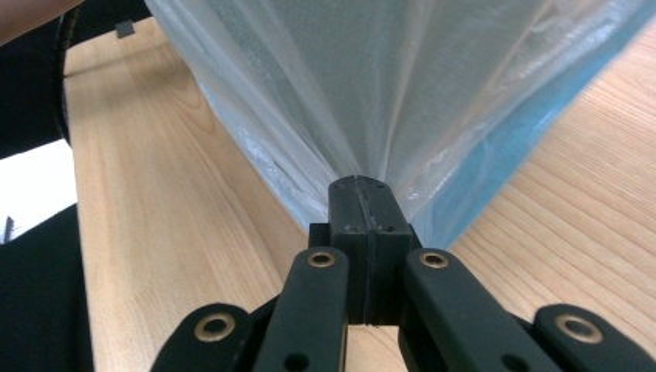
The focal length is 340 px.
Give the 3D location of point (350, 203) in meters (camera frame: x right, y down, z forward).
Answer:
(0.007, 0.005, 0.095)

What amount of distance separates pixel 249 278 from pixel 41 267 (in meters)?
0.202

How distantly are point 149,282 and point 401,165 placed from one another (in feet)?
0.450

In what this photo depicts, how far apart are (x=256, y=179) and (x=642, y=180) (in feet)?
0.663

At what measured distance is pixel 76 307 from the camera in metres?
0.228

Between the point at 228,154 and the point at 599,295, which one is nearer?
the point at 599,295

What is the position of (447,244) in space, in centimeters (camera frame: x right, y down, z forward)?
(5.6, 2.7, 15.6)

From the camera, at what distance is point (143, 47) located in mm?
374

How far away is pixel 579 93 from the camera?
0.681ft

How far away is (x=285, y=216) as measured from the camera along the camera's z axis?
0.183 m

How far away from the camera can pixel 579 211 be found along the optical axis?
0.517ft

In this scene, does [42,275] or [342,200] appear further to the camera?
[42,275]

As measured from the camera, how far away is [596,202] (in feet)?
0.523

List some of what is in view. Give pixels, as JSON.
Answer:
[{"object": "bag", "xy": [370, 76]}]

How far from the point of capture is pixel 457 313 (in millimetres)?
55

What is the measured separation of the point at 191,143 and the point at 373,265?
7.86 inches

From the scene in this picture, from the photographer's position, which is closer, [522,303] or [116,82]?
[522,303]

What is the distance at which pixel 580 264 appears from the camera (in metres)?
0.142
